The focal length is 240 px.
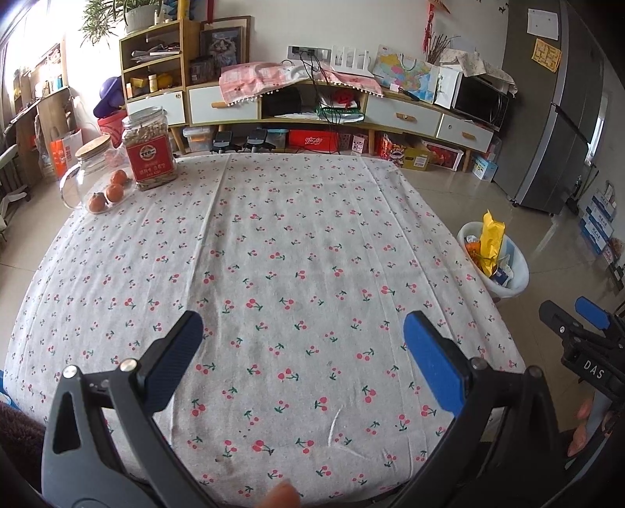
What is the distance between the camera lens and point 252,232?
33.4 cm

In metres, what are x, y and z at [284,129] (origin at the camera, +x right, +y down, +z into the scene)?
(-0.100, -0.633, 1.197)

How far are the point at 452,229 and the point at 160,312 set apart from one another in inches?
41.28

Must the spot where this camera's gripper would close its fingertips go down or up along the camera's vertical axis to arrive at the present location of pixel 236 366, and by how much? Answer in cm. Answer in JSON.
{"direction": "down", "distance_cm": 8.0}

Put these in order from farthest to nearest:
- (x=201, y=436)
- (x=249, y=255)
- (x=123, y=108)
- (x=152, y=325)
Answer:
(x=123, y=108)
(x=249, y=255)
(x=152, y=325)
(x=201, y=436)

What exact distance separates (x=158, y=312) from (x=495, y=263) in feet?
1.703

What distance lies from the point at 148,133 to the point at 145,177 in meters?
0.086

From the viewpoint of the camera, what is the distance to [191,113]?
1.015 metres

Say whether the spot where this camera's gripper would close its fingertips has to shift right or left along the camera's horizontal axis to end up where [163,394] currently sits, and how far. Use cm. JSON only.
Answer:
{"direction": "left", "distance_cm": 4.9}

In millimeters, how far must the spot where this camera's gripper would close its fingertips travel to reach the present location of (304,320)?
121

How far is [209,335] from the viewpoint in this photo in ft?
0.715

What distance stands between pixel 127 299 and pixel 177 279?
0.239 ft

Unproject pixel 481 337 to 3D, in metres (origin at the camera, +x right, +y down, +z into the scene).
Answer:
(0.229, 0.117, 0.227)

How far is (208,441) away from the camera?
14.2 cm

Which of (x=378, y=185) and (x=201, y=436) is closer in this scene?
(x=201, y=436)

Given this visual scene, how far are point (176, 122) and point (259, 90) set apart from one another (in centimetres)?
47.4

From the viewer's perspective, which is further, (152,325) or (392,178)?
(392,178)

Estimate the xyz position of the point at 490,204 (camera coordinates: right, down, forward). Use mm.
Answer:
(1145, -247, 1117)

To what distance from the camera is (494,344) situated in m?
0.220

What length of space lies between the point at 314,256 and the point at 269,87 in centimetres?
101.2

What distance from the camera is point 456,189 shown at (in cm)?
117.1

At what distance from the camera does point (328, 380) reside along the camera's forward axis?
19.7cm

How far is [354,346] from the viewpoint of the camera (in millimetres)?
223

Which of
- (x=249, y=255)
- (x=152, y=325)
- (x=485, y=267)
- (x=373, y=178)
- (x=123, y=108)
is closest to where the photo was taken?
(x=152, y=325)

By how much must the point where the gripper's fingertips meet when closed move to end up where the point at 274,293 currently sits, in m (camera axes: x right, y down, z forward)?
(-0.031, 0.018, 0.134)

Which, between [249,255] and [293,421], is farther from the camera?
[249,255]

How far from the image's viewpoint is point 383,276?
0.949 ft
